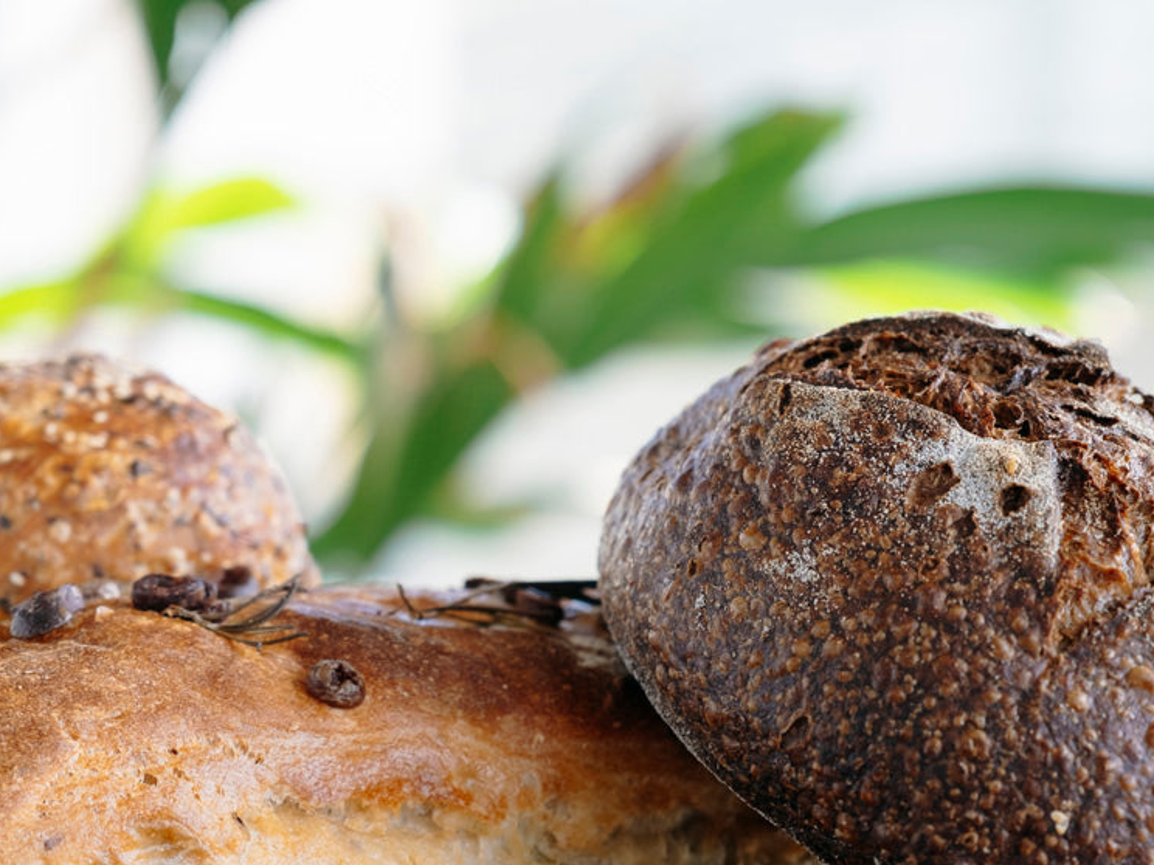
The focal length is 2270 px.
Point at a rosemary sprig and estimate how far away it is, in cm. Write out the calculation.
Pixel: (501, 602)
Edge pixels: (404, 608), (588, 596)
Apparent span = √((588 − 404)² + (608 − 596)²) = 184 px
Actual span ≈ 4.7 cm
Depth = focal length × actual span ÷ apparent span = 2270 × 4.7 ÷ 184 = 58.0 cm
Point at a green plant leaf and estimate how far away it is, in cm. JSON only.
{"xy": [1030, 230], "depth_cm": 102.2}
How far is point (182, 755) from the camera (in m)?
0.504
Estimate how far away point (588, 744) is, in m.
0.536
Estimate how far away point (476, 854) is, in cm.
52.4
